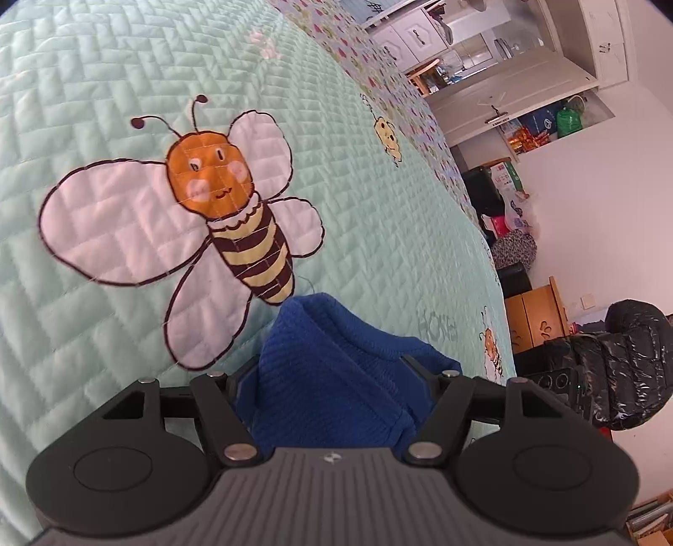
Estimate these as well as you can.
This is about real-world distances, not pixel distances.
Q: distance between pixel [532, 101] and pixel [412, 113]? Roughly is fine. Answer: 1.85 m
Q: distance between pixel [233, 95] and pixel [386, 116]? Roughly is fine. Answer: 0.44 m
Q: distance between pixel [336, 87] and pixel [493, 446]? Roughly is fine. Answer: 0.43 m
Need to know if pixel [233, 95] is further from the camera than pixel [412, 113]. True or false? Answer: false
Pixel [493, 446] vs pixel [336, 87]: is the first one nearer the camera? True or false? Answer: true
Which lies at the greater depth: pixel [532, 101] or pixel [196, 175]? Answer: pixel [532, 101]
